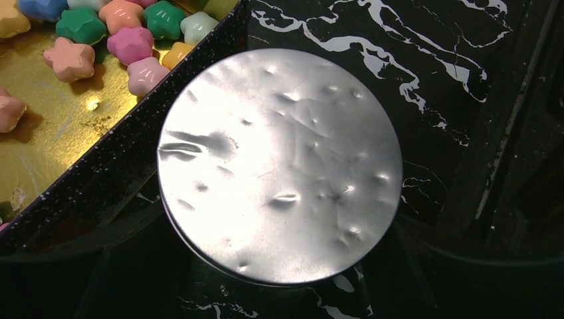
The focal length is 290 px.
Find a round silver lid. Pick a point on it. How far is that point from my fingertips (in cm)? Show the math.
Where the fingertips would meet: at (272, 196), depth: about 14.9 cm
Round silver lid: at (279, 154), depth: about 9.3 cm
Ahead = object depth - fingertip depth = 9.3 - 14.9 = -5.6 cm
Right of the fingertips: about 0.3 cm
Down from the fingertips: about -2.0 cm
Total distance = sqrt(ahead^2 + right^2 + down^2) = sqrt((-5.6)^2 + 0.3^2 + (-2.0)^2) = 6.0 cm
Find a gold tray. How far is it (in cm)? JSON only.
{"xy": [77, 109], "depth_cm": 15.5}
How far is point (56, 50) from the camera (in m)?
0.147
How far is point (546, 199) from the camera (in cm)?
18.3
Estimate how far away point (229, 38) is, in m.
0.131
